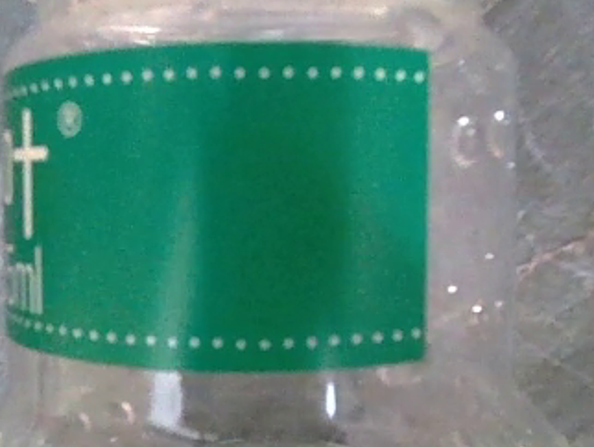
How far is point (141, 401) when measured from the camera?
0.243 feet

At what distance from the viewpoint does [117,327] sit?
73mm

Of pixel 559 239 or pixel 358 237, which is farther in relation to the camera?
pixel 559 239

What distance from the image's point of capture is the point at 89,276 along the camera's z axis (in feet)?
0.24

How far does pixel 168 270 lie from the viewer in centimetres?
7.1

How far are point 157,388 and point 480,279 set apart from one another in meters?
0.05

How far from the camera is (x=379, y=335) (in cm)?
7.3

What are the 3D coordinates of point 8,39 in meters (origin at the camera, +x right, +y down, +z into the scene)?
(-0.041, -0.026, 0.103)

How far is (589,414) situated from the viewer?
107mm

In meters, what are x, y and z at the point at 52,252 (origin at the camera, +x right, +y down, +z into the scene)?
(-0.026, 0.003, 0.076)

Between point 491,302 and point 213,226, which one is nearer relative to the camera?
point 213,226

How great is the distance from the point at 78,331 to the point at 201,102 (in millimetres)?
27

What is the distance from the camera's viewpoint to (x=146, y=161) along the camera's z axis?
71mm

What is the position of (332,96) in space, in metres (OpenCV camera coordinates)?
(0.003, -0.012, 0.072)

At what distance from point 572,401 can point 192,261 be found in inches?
2.64

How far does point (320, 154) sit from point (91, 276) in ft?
0.09

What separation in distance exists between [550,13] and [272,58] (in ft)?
0.18

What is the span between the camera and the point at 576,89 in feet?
0.35

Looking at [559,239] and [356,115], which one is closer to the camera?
[356,115]

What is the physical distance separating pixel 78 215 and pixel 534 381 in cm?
7.1

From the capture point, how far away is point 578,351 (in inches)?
4.21
